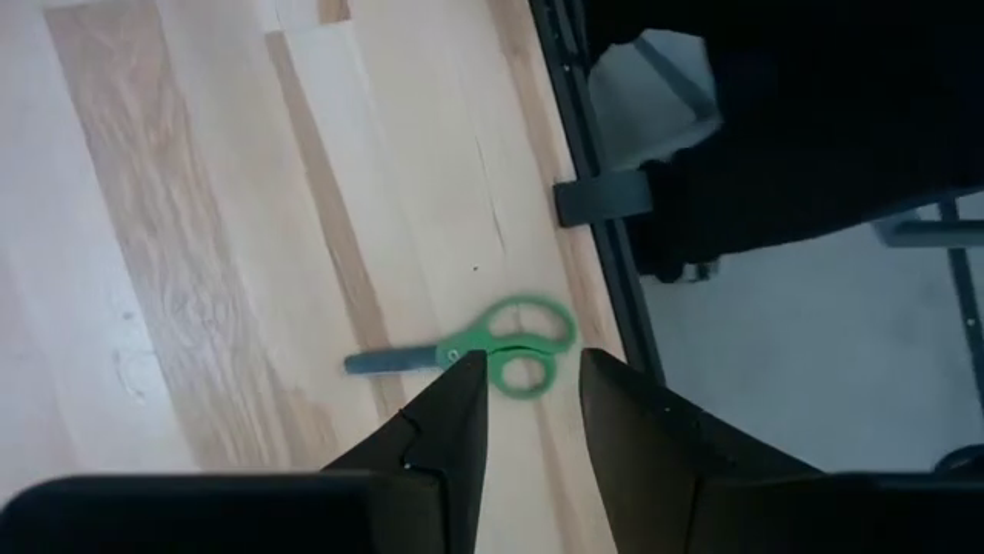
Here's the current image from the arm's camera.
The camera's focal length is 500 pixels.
Along the approach direction, how far is the green scissors near x=520, y=345 past the fingertips?
Answer: roughly 152 millimetres
